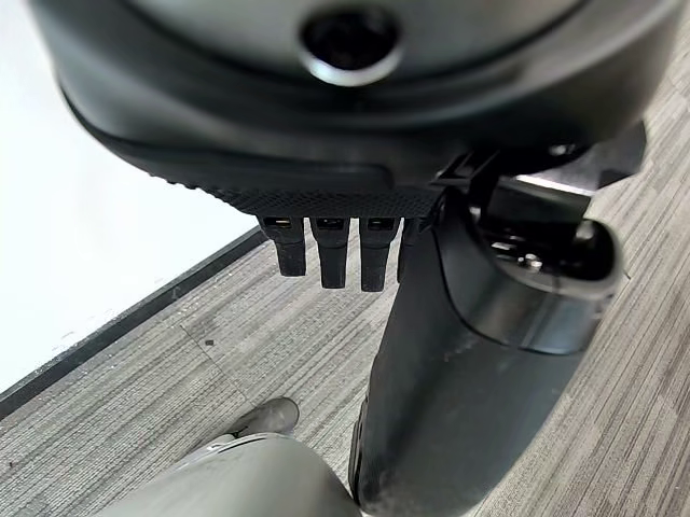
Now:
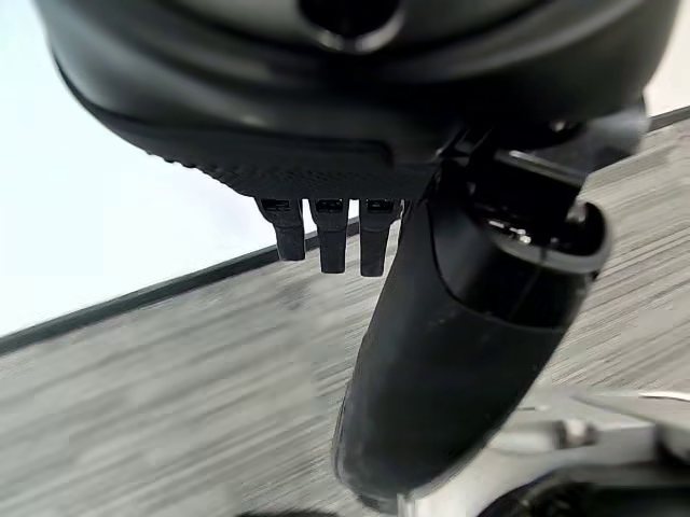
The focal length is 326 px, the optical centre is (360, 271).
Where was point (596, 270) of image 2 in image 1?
on the gripper
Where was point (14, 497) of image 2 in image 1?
out of view
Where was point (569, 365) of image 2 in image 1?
hidden
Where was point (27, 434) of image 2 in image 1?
out of view
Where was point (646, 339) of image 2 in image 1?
hidden
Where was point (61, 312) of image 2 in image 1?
out of view
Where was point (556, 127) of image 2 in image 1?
on the gripper
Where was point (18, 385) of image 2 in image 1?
out of view
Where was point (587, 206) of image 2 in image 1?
on the gripper
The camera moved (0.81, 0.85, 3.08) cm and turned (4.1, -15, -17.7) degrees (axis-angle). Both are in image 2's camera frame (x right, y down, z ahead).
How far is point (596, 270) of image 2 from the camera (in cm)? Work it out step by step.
In image 1: it moves with the camera, so can't triangulate
Depth by eye ≈ 5.4 cm
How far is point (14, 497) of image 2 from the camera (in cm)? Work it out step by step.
In image 1: out of view, so can't triangulate
Depth by eye ≈ 44.9 cm
